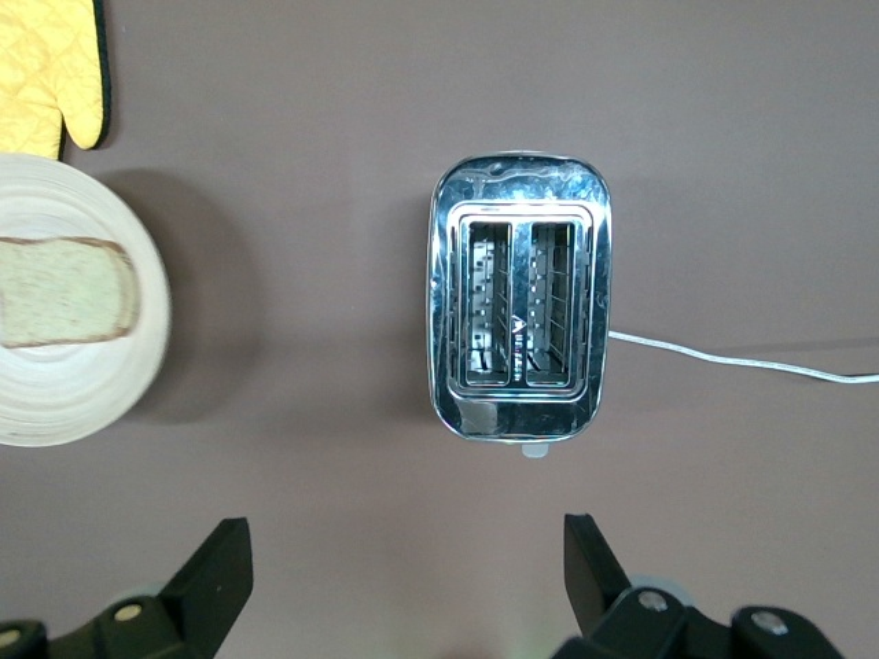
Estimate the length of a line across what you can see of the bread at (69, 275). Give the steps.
Real size ~ 12.4 cm
Opposite edges: (69, 238), (69, 343)
Apparent size = 343 - 238 = 105 px
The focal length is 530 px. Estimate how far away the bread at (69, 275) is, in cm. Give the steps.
Distance = focal length * real size / apparent size = 530 * 12.4 / 105 = 62.6 cm
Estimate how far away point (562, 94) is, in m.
0.591
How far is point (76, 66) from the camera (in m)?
0.586
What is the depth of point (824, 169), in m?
0.595
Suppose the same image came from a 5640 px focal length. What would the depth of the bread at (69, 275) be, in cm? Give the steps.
Distance = focal length * real size / apparent size = 5640 * 12.4 / 105 = 666.1 cm
